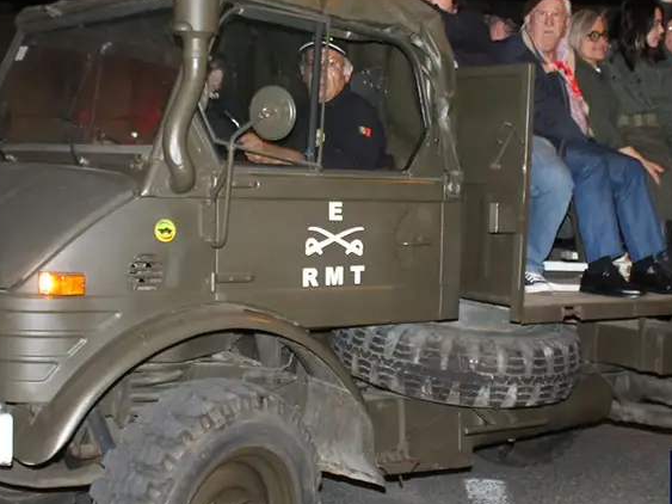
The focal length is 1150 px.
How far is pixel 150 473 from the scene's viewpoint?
169 inches

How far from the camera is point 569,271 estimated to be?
6925 mm

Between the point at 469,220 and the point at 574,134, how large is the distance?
3.56ft

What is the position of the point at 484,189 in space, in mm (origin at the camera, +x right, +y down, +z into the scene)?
(729, -309, 5629)

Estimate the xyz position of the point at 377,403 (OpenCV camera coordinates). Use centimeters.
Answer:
(20, 71, 541)

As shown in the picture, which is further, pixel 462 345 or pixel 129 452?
pixel 462 345

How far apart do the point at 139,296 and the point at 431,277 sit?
1561mm

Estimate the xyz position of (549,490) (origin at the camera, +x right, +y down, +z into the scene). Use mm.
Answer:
(1356, 1510, 7302)

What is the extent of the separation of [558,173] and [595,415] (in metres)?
1.46

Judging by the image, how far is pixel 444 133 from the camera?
17.9ft

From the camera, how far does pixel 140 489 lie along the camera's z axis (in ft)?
14.0

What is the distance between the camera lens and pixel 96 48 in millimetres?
5197

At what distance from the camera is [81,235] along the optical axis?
4.32 m

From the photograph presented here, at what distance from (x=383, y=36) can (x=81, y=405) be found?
87.3 inches

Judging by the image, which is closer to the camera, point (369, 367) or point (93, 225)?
point (93, 225)

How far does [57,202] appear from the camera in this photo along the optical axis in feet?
14.8

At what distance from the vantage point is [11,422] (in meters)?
4.25

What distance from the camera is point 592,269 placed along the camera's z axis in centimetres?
623

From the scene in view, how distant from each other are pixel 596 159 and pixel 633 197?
34cm

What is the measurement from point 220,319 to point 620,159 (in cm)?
282

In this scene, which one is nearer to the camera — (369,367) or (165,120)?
(165,120)
